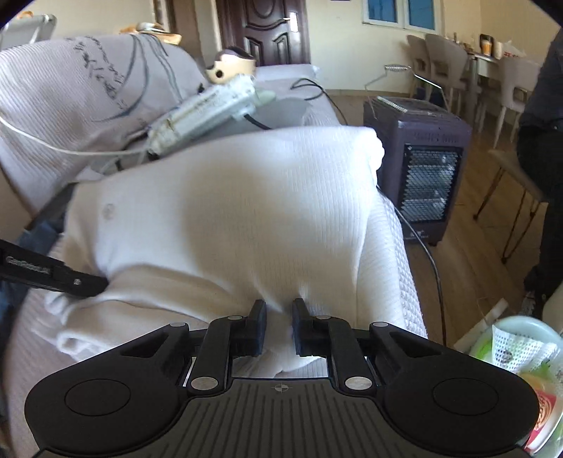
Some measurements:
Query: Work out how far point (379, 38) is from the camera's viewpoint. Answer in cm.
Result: 220.0
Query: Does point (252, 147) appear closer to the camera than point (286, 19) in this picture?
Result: Yes.
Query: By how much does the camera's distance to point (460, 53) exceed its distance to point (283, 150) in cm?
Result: 114.4
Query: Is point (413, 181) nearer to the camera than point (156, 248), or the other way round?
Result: point (156, 248)
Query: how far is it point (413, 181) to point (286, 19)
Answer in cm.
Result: 299.1
